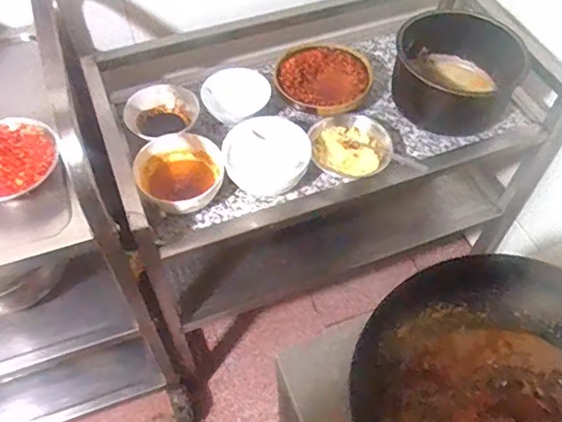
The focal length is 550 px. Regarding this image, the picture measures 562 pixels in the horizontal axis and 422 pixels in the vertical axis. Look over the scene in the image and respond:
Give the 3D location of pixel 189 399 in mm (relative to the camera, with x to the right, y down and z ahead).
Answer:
(-220, 453, 1323)

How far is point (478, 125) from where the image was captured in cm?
103.8

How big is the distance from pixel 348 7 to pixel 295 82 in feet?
0.989

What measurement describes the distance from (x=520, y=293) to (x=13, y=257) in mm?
675

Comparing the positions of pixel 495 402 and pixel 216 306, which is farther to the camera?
pixel 216 306

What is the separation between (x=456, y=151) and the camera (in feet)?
3.330

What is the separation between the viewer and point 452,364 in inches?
28.39

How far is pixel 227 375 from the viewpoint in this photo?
1424 millimetres

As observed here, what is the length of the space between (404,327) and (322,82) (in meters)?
0.542

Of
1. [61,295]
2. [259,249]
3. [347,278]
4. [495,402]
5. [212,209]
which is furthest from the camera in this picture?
[347,278]

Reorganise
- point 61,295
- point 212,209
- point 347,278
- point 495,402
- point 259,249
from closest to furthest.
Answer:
1. point 495,402
2. point 212,209
3. point 61,295
4. point 259,249
5. point 347,278

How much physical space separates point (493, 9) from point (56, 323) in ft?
3.654

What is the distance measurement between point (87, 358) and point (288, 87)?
2.368 ft

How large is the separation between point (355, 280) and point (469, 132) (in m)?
0.586

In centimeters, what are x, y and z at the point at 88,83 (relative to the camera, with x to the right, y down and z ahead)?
(-34.7, -23.0, 99.5)

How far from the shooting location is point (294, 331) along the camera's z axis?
150.1 centimetres

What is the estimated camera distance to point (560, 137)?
112.4cm

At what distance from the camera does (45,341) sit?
0.983 metres

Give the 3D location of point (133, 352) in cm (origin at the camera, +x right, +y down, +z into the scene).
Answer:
(-32.4, 31.1, 121.1)

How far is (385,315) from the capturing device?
0.703 metres

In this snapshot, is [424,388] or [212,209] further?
[212,209]

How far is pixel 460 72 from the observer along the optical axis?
1122mm

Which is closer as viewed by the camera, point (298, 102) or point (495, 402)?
point (495, 402)
